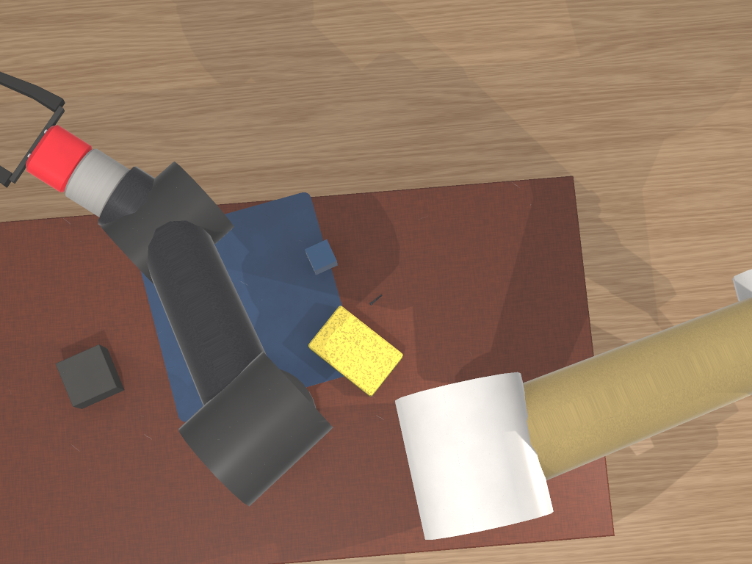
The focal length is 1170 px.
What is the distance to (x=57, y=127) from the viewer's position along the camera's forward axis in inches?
53.73

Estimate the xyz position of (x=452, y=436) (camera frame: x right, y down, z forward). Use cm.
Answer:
(6.1, 12.3, 93.2)

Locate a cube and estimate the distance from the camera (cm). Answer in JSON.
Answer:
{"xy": [321, 257], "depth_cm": 161.1}

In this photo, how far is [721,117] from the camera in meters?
2.332

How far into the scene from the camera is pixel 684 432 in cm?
222.6

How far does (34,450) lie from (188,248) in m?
0.477

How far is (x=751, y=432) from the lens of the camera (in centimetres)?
222.5

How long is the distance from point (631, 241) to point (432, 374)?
819 millimetres

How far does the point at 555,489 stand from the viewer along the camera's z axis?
5.221 ft

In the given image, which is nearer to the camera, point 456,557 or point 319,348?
point 319,348

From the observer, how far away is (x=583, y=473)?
159.5 cm

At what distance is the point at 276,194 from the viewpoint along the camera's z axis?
90.81 inches

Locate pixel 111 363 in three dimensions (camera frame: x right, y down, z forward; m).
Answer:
(-0.363, 0.112, 1.601)

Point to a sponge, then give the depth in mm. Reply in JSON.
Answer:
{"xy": [355, 351], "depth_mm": 1594}

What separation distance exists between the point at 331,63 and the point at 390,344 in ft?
3.041

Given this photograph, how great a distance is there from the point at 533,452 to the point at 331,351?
671mm

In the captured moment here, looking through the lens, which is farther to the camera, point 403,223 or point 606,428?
point 403,223

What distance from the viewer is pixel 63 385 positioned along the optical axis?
63.65 inches

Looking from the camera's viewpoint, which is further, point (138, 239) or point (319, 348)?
point (319, 348)
